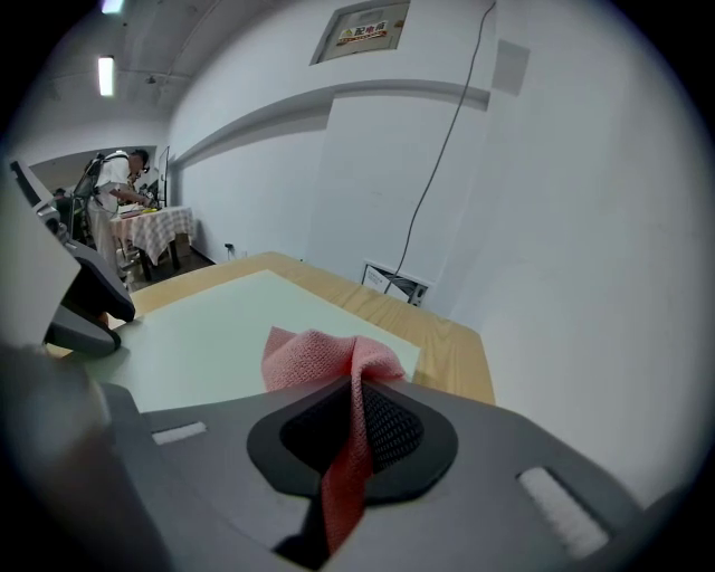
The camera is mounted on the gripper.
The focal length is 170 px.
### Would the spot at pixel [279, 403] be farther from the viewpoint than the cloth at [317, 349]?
no

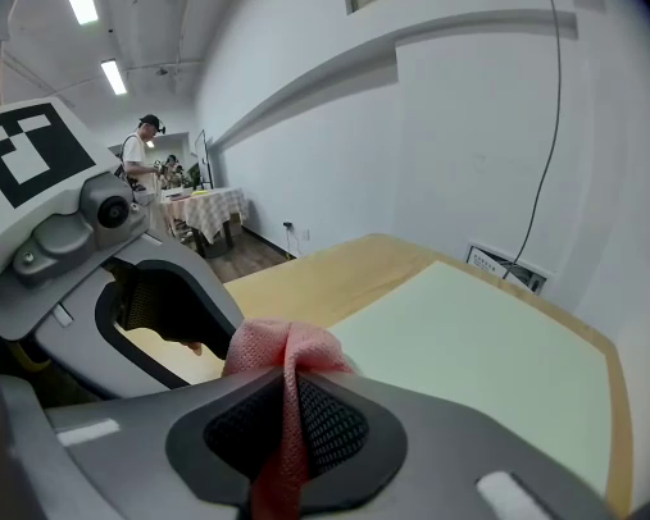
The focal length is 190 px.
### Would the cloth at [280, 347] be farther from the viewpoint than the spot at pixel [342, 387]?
yes

